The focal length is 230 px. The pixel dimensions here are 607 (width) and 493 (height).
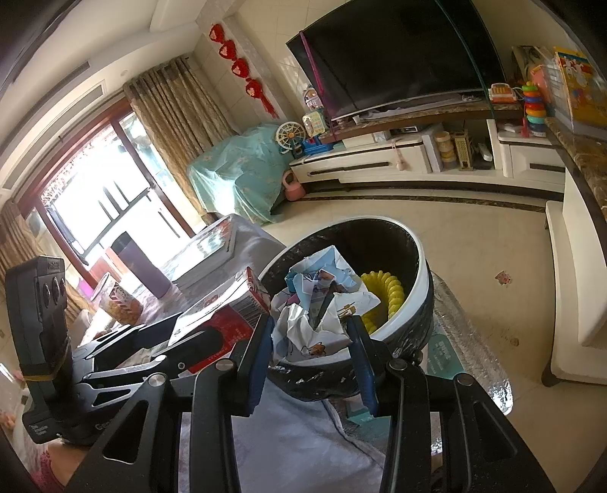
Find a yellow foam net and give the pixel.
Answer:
[383,296]

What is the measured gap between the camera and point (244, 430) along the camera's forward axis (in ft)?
0.525

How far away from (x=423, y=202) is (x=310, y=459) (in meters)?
1.206

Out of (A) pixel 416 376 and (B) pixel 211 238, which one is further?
(B) pixel 211 238

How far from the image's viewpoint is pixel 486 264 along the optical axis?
64.2cm

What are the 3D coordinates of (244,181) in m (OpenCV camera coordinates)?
(-0.492, -0.606, 1.675)

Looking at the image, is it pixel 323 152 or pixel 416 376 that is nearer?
pixel 416 376

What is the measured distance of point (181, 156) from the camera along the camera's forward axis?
6.722 ft

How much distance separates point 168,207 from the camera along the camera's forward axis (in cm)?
221.5

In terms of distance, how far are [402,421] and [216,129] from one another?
288.6 centimetres

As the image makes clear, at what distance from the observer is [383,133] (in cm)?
112.9

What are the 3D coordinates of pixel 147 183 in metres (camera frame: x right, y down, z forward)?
(-1.781, -0.849, 2.029)

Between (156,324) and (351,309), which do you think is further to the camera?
(156,324)

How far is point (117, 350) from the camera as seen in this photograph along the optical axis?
0.429 feet

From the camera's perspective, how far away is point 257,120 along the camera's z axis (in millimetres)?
2040

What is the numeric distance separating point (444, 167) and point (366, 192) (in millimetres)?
565

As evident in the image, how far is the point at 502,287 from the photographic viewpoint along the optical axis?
54.6 cm

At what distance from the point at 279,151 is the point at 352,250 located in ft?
5.616
